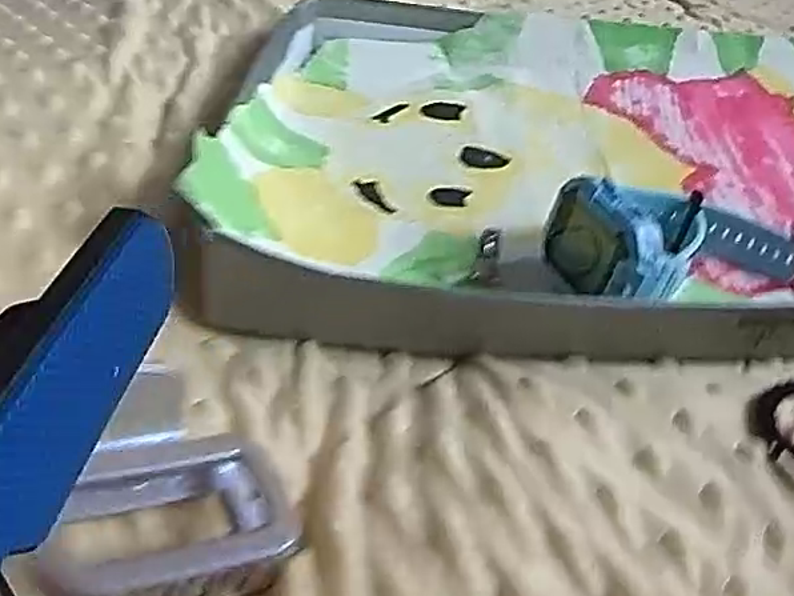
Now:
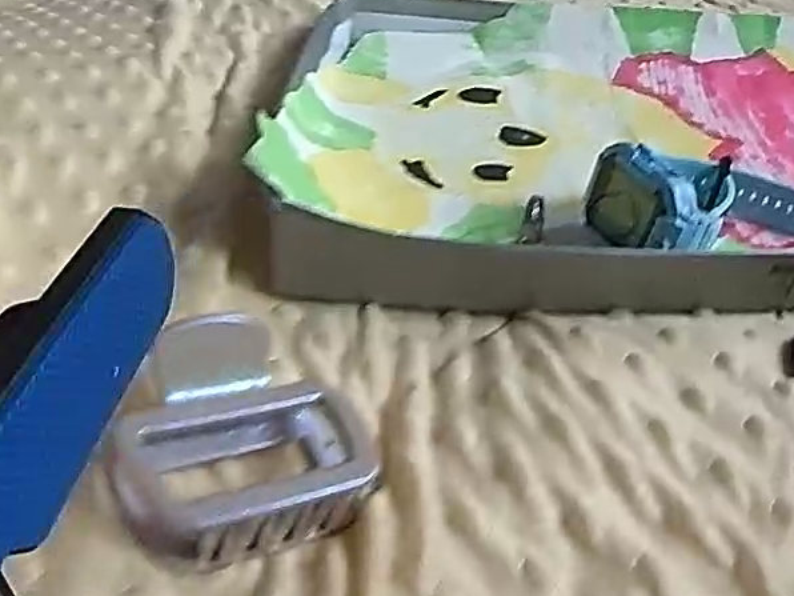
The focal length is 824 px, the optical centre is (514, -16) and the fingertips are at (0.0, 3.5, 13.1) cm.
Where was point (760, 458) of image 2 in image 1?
[715, 529]
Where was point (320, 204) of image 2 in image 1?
[257, 232]
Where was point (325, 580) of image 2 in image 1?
out of view
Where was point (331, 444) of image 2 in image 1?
[253, 499]
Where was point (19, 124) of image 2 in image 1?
out of view
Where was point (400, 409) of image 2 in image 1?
[331, 461]
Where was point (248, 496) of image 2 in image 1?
[154, 562]
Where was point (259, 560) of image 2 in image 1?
out of view
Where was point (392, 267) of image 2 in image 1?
[329, 306]
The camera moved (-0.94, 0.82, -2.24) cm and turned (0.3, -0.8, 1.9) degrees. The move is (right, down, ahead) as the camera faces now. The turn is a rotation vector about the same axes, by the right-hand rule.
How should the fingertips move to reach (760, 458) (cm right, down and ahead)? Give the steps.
Same point in image 1: (715, 529)
Lens distortion: too large to triangulate
Depth by eye ≈ 19.9 cm
Right of the camera ≈ 7.0 cm
Down from the camera ≈ 13.5 cm
Offset = (right, down, depth) - fingertips = (7.0, 13.5, 19.9) - (0.0, 3.5, 13.1) = (7.0, 10.0, 6.8) cm
Between the fingers? no
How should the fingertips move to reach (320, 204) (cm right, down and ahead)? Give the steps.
Same point in image 1: (257, 232)
Lens distortion: too large to triangulate
Depth by eye ≈ 28.8 cm
Right of the camera ≈ -7.1 cm
Down from the camera ≈ 8.1 cm
Offset = (right, down, depth) - fingertips = (-7.1, 8.1, 28.8) - (0.0, 3.5, 13.1) = (-7.1, 4.6, 15.7) cm
Between the fingers? no
